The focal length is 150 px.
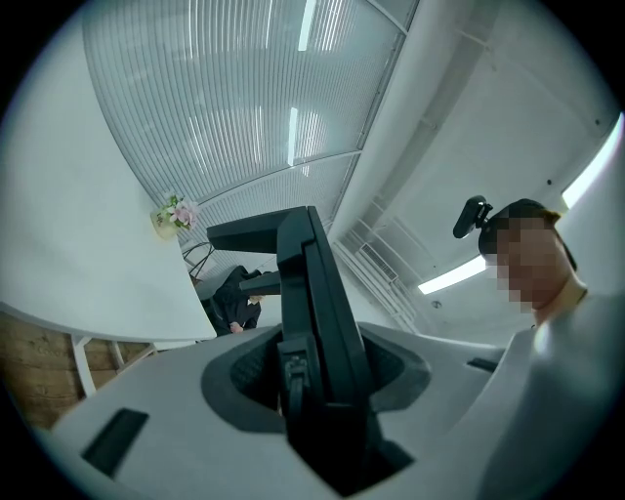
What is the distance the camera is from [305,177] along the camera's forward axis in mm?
1060

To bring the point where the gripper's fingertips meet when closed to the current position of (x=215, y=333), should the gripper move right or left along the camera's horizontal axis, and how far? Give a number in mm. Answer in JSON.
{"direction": "left", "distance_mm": 353}

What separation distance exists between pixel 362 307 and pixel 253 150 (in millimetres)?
3031

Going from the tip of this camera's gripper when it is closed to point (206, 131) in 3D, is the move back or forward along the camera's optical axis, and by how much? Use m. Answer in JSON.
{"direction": "forward", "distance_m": 0.319}

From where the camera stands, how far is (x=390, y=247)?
2.487 meters

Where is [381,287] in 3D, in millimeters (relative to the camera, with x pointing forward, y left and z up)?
(2620, -1295, -713)

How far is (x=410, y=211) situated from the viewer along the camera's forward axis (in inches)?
80.51

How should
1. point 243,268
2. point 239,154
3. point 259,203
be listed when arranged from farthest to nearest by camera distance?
1. point 243,268
2. point 259,203
3. point 239,154

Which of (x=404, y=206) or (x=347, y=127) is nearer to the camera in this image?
(x=347, y=127)

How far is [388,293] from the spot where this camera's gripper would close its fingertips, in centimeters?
295.4

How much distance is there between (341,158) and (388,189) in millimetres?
1555

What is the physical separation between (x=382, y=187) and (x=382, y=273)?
1.558 metres

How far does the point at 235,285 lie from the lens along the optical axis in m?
1.118

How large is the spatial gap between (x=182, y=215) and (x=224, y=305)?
34.87 inches

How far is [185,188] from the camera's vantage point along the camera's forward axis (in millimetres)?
547

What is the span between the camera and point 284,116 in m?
0.594

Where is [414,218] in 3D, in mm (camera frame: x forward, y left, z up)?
(2046, -1603, 508)

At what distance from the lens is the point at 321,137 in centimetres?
85.4

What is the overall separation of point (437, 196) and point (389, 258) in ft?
4.873

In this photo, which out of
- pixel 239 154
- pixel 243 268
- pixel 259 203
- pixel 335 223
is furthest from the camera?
pixel 335 223

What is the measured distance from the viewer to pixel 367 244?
2626mm

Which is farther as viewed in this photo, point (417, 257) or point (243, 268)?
point (417, 257)

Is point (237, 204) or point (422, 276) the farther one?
point (422, 276)

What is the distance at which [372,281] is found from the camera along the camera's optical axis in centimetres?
266.4

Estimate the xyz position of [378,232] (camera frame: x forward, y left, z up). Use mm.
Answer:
(2662, -1238, 331)

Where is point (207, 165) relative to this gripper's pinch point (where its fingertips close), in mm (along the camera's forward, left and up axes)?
(438, 503, 451)

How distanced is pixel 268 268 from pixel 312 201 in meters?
0.985
